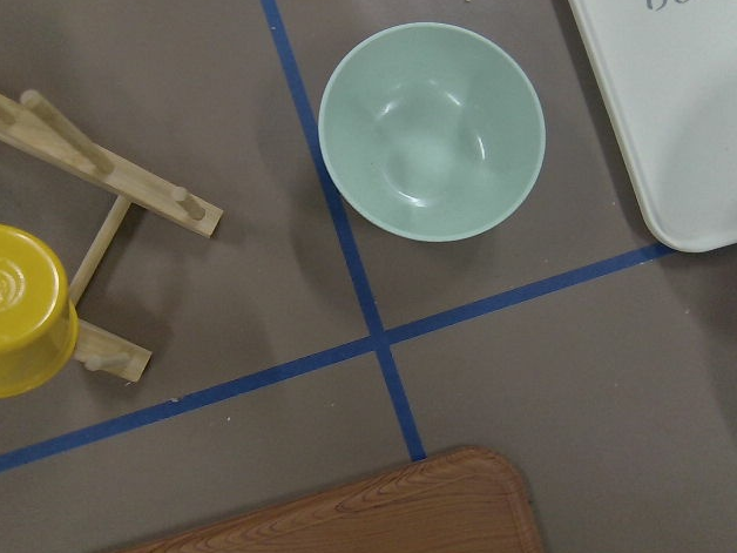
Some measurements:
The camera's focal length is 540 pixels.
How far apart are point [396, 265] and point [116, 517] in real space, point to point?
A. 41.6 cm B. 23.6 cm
B.
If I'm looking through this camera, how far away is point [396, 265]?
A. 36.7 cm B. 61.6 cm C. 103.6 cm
A.
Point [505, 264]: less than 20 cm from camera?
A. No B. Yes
A.
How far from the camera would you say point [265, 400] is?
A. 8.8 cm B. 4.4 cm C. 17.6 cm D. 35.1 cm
D.
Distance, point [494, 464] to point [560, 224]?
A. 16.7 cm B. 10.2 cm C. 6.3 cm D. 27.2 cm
A.
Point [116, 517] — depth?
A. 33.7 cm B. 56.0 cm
A.
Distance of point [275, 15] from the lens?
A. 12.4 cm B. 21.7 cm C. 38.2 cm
C.
